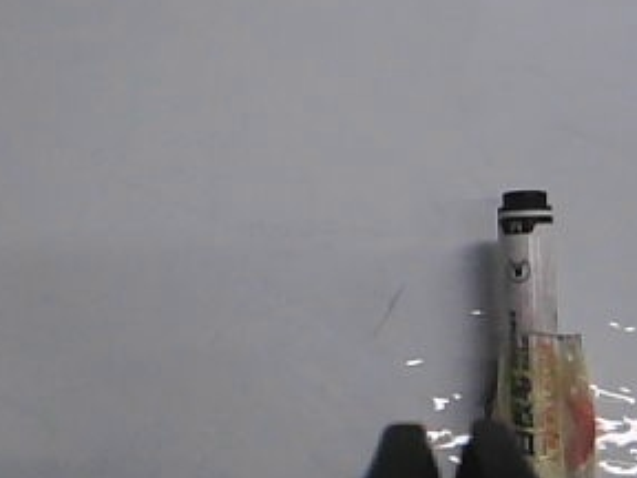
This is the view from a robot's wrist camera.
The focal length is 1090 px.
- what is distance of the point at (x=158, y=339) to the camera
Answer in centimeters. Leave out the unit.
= 31.8
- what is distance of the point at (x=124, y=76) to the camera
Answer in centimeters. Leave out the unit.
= 32.5
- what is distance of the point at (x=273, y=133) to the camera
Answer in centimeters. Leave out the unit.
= 32.3
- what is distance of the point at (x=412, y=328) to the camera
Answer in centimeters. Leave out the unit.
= 31.6
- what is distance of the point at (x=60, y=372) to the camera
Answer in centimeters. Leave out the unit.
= 31.7
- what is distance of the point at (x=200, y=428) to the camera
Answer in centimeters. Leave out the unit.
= 31.5
